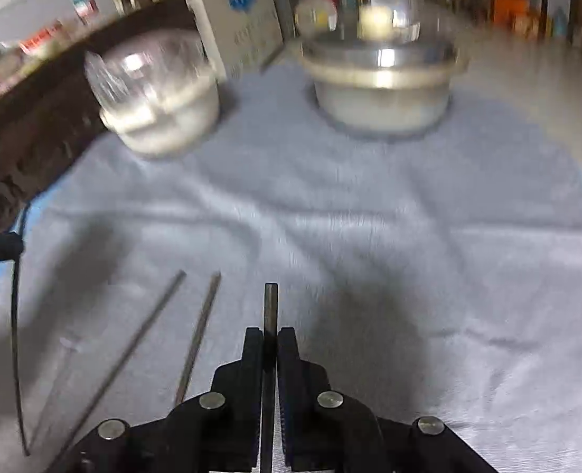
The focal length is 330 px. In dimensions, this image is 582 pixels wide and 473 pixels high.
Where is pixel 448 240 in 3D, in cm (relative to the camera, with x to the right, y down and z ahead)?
(14.0, 0.2, 26.5)

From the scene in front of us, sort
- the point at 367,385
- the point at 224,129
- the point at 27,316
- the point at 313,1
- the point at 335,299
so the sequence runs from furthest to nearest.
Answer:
the point at 313,1
the point at 224,129
the point at 27,316
the point at 335,299
the point at 367,385

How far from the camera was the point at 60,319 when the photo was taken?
0.899ft

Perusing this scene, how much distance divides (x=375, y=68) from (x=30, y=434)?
1.651 feet

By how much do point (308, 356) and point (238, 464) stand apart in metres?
0.16

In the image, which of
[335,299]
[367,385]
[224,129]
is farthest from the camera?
[224,129]

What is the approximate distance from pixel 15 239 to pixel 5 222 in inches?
13.45

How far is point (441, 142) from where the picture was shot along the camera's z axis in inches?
13.80

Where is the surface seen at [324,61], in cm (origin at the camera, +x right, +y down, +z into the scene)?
(4.0, -19.2, 31.7)

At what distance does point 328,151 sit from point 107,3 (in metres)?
1.93

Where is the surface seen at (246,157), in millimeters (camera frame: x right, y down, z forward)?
(-52, -96, 383)

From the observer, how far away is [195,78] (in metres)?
0.37

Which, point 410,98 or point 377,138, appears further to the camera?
point 377,138

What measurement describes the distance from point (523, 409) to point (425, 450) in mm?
187

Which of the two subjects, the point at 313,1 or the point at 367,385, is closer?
the point at 367,385

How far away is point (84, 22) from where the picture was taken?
2.037ft

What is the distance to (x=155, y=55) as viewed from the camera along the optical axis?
0.32 meters

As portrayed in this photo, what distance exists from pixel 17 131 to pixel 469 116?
68.9 centimetres

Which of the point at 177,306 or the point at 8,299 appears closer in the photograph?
the point at 177,306

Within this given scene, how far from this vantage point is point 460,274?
243 millimetres

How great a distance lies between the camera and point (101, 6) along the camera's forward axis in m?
1.28

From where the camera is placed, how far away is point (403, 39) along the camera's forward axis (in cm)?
29.8

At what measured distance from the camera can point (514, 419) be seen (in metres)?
0.16
